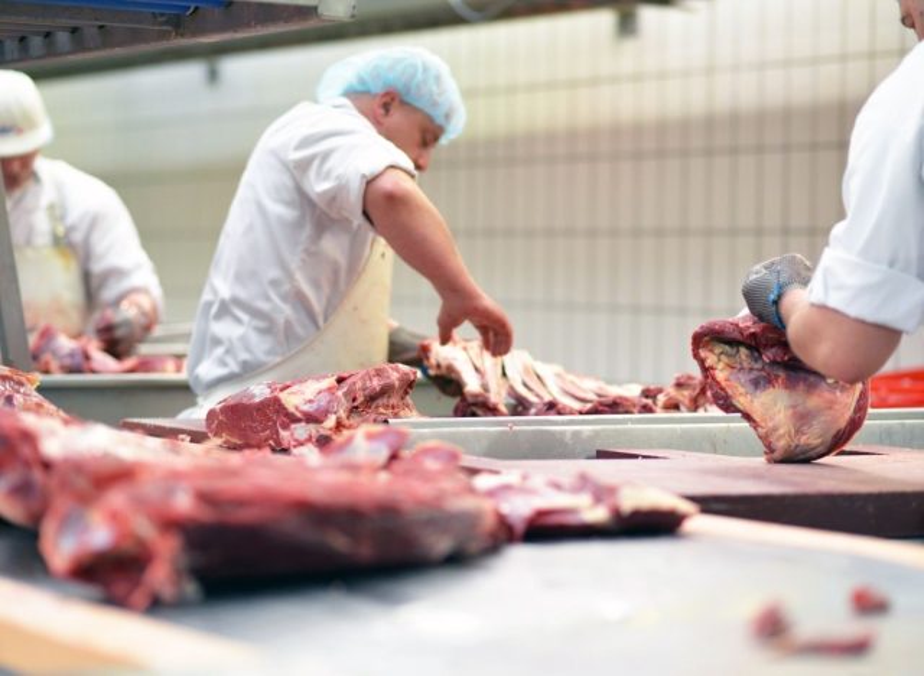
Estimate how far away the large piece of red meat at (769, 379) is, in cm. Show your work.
Opposite edges: (691, 337), (856, 434)
True size ≈ 36.4 cm
Apparent size = √((856 - 691)² + (434 - 337)²) = 191 px
Focal length ≈ 1580 px
Depth = focal length × true size / apparent size = 1580 × 36.4 / 191 = 301.1 cm
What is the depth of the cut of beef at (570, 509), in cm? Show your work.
Opposite edges: (498, 512), (694, 503)
True size ≈ 25.2 cm
Apparent size = √((694 - 498)² + (512 - 503)²) = 196 px
Depth = focal length × true size / apparent size = 1580 × 25.2 / 196 = 203.1 cm
